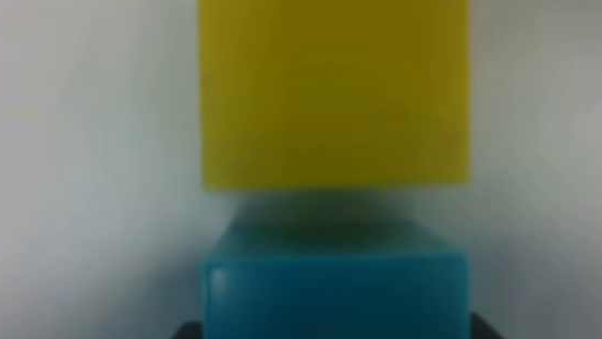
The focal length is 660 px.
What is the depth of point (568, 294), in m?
0.132
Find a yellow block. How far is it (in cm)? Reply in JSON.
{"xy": [334, 29], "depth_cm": 10.0}
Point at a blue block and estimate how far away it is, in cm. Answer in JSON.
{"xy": [336, 325], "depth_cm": 10.6}
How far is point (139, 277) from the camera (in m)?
0.132
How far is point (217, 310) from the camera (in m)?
0.105
